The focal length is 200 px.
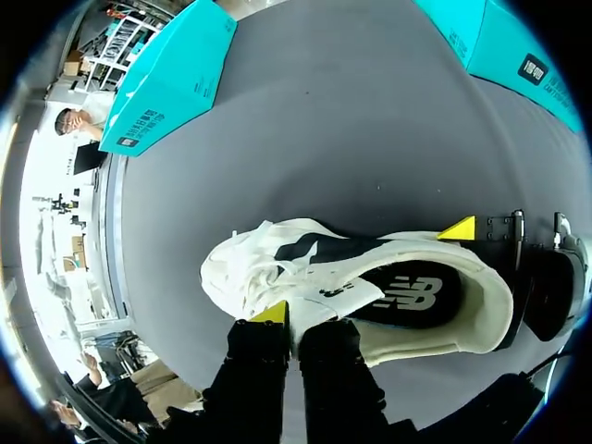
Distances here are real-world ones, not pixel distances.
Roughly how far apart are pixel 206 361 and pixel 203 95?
0.49m

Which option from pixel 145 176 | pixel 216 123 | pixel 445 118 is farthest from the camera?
pixel 145 176

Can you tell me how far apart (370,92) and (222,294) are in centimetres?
27.4

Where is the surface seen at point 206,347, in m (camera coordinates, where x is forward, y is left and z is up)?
(0.293, 0.167, -0.229)

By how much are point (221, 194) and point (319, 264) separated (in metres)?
0.19

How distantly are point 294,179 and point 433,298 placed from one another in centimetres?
18.3

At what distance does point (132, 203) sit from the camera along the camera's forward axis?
41.4 cm

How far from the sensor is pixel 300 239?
0.16 metres

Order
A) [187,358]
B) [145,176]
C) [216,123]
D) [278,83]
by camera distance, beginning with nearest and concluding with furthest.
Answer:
[278,83] < [216,123] < [187,358] < [145,176]

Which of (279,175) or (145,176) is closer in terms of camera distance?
(279,175)

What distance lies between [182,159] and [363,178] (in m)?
0.30

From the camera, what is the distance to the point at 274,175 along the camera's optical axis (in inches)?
8.78

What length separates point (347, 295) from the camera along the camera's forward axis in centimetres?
9.7

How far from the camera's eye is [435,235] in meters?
0.15

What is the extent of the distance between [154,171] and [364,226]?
1.440ft

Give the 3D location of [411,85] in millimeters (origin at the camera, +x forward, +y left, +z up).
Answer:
(151, -135, 163)

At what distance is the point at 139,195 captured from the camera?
1.278 ft

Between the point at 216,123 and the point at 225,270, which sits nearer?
the point at 225,270

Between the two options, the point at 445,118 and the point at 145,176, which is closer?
the point at 445,118

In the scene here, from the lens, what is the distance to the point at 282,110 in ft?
0.71

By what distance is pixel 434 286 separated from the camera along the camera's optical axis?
0.13 metres

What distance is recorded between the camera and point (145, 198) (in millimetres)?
370

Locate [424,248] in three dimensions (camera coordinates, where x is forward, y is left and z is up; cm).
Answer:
(10.1, -8.0, -1.3)
